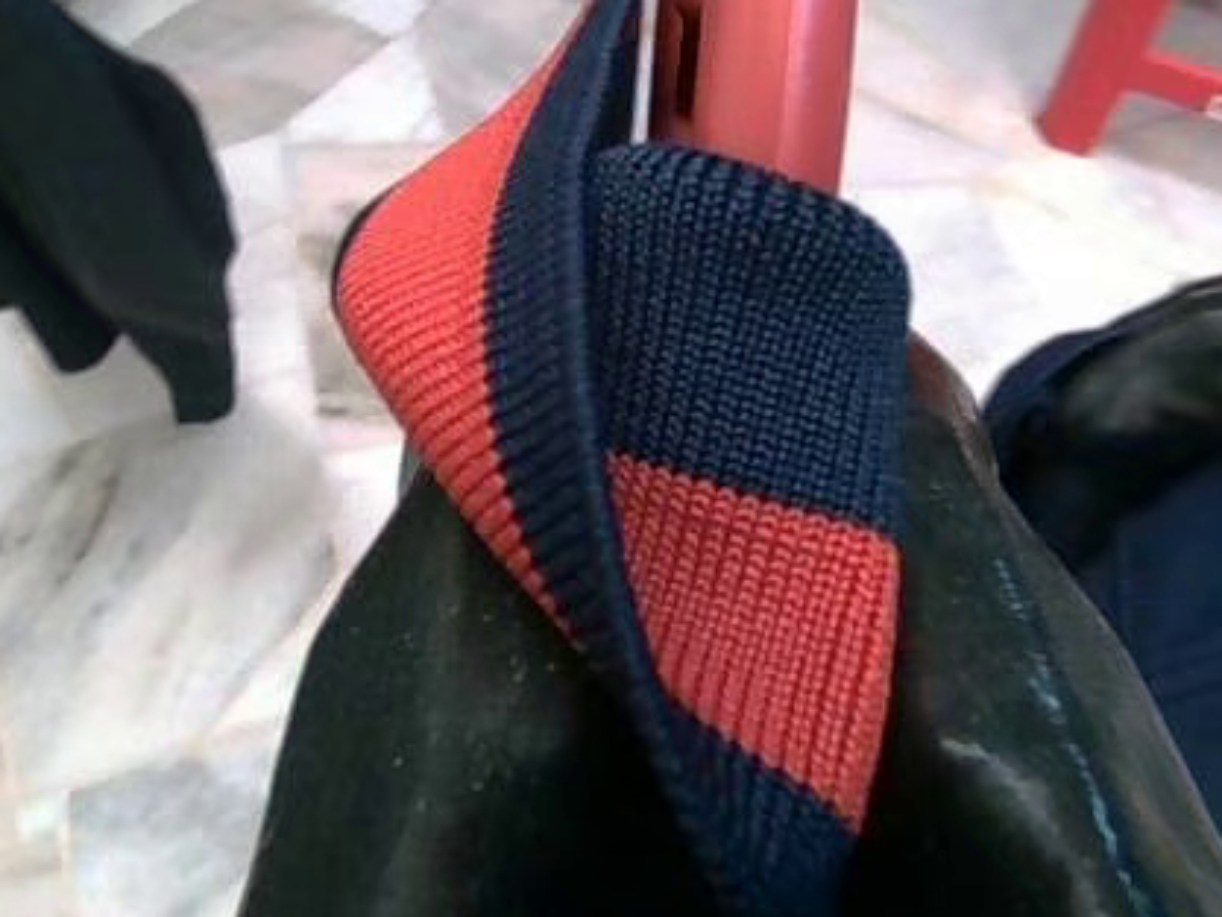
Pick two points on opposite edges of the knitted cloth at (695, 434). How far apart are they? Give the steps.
True size ≈ 2.6 cm
Endpoints: (499, 556), (908, 304)
Size in pixels = √((908 - 499)² + (556 - 304)²) = 480 px
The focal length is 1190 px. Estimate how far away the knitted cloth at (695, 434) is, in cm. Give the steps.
Depth = focal length × true size / size in pixels = 1190 × 2.6 / 480 = 6.4 cm
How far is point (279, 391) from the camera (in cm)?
104.4
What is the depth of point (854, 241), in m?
0.063
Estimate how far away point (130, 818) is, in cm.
87.3
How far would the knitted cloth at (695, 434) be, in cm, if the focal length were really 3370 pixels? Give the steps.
Depth = focal length × true size / size in pixels = 3370 × 2.6 / 480 = 18.3 cm
